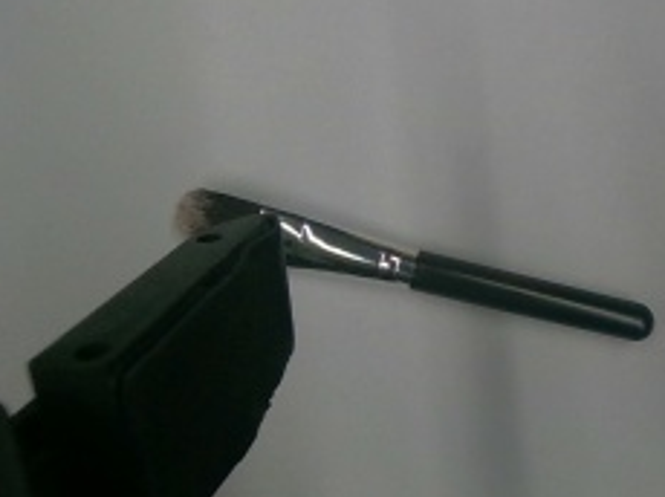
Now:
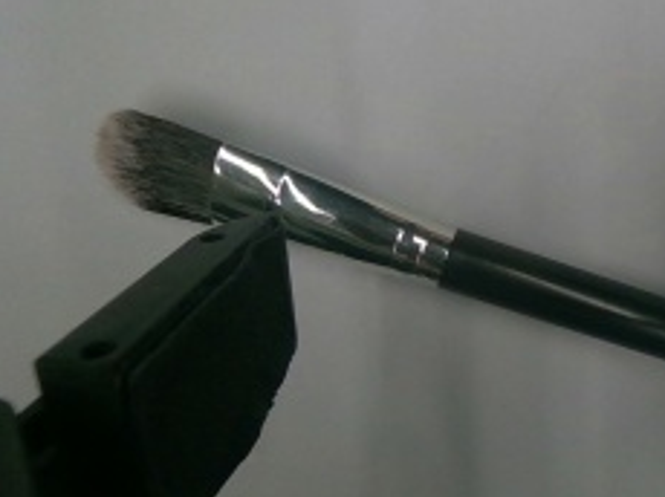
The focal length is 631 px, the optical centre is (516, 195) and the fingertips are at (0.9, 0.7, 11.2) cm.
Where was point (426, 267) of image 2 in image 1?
[401, 275]
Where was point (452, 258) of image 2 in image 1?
[419, 269]
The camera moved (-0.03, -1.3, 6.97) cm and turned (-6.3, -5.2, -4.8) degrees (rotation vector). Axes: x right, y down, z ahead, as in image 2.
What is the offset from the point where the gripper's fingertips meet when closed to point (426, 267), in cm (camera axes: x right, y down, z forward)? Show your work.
Same point in image 1: (401, 275)
Lens distortion: small
Without the rotation = (401, 275) rotated by (6.3, 5.2, 4.8) degrees = (457, 197)
Shift in y = 197 - 267 = -70 px
Pixels from centre = 197 - 195 = 2 px
Depth = (focal length * move down - pixels from centre * move ahead) / shift = (631 * (-1.3) - 2 * 6.97) / (-70) = (-820.3 - 13.94) / (-70) = -834.24 / (-70) = 11.9 cm
Right of the camera = (x - centre x) * depth / focal length = (426 - 516) * 11.9 / 631 = -1.7 cm
Down from the camera = (y - centre y) * depth / focal length = (267 - 195) * 11.9 / 631 = 1.4 cm
Offset = (right, down, depth) - fingertips = (-1.7, 1.4, 11.9) - (0.9, 0.7, 11.2) = (-2.6, 0.7, 0.7) cm
Between the fingers? maybe
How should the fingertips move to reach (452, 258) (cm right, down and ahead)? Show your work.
Same point in image 1: (419, 269)
Lens distortion: small
Without the rotation = (419, 269) rotated by (6.3, 5.2, 4.8) degrees = (475, 193)
Shift in y = 193 - 258 = -65 px
Pixels from centre = 193 - 195 = -2 px
Depth = (focal length * move down - pixels from centre * move ahead) / shift = (631 * (-1.3) - (-2) * 6.97) / (-65) = (-820.3 - (-13.94)) / (-65) = -806.36 / (-65) = 12.4 cm
Right of the camera = (x - centre x) * depth / focal length = (452 - 516) * 12.4 / 631 = -1.3 cm
Down from the camera = (y - centre y) * depth / focal length = (258 - 195) * 12.4 / 631 = 1.2 cm
Offset = (right, down, depth) - fingertips = (-1.3, 1.2, 12.4) - (0.9, 0.7, 11.2) = (-2.2, 0.5, 1.2) cm
Between the fingers? maybe
